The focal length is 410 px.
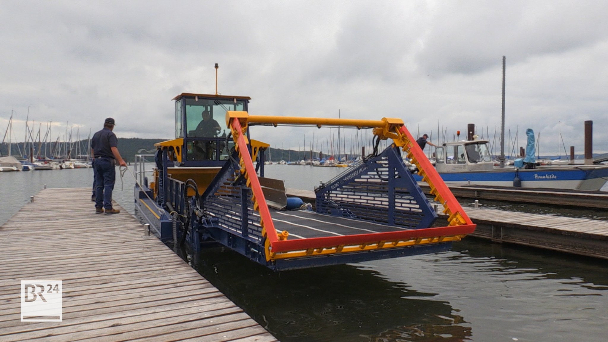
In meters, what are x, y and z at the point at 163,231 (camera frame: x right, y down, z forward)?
(-2.69, 1.17, 7.87)

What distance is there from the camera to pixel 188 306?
13.4 ft

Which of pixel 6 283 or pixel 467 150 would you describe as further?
pixel 467 150

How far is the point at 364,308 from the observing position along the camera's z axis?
5.86 m

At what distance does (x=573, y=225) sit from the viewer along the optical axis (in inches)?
367

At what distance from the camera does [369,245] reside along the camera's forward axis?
5.28 meters

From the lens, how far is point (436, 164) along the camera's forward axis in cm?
2353

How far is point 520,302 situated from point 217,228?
189 inches

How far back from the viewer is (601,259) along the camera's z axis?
26.6ft

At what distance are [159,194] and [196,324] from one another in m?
7.60

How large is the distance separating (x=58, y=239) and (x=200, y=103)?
4479 millimetres

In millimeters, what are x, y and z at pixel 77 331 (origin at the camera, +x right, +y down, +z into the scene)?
(-1935, 1371, 3510)

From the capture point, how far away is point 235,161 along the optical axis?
5.84m

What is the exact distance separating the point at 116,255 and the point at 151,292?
76.5 inches

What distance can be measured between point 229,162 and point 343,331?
9.28ft

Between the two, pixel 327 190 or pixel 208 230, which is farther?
pixel 327 190

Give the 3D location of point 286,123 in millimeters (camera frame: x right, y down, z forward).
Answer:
(-260, -718, 6152)

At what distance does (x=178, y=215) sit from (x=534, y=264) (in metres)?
7.23

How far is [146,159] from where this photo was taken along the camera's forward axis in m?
14.1

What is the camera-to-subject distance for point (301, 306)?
597 centimetres

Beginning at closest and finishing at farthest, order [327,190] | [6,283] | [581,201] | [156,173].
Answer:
1. [6,283]
2. [327,190]
3. [156,173]
4. [581,201]

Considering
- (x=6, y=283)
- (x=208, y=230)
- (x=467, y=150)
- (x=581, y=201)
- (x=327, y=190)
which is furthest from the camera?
(x=467, y=150)

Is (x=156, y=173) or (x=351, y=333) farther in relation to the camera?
(x=156, y=173)
